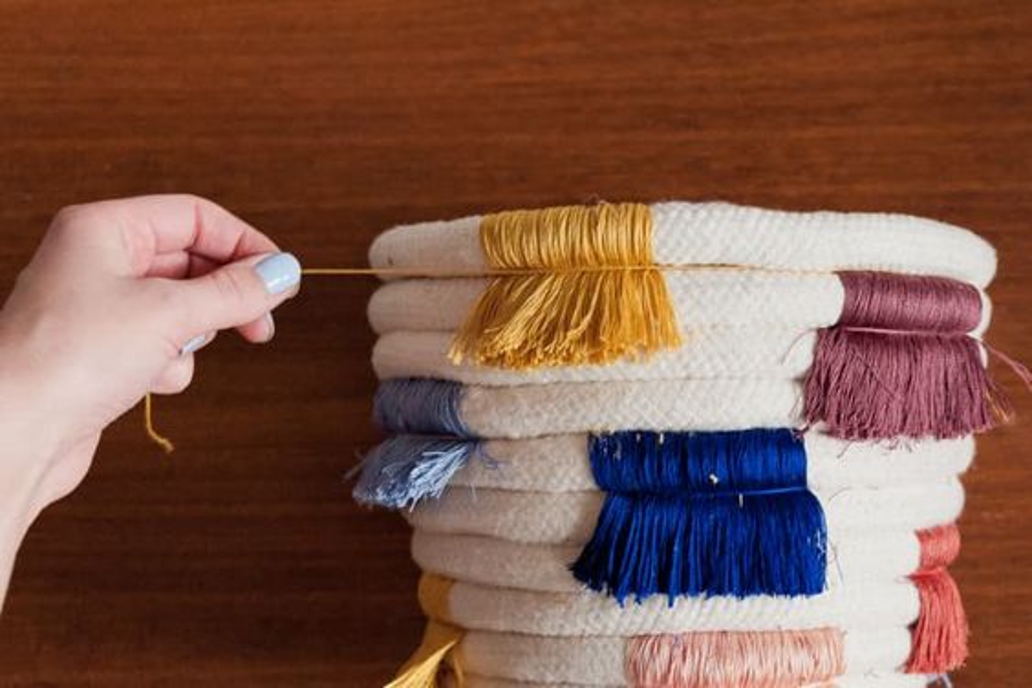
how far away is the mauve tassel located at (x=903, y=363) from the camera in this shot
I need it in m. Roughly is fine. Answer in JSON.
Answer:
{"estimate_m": 0.61}
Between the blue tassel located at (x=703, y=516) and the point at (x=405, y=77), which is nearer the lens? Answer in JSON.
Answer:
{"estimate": "blue tassel located at (x=703, y=516)"}
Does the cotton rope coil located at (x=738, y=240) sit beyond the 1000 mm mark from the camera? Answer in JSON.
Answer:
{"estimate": false}
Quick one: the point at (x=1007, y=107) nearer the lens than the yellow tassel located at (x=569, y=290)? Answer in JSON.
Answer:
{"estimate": false}
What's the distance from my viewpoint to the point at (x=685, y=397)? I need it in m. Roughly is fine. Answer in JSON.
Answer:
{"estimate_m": 0.60}
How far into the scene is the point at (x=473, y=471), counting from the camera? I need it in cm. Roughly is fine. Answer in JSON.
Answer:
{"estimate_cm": 62}
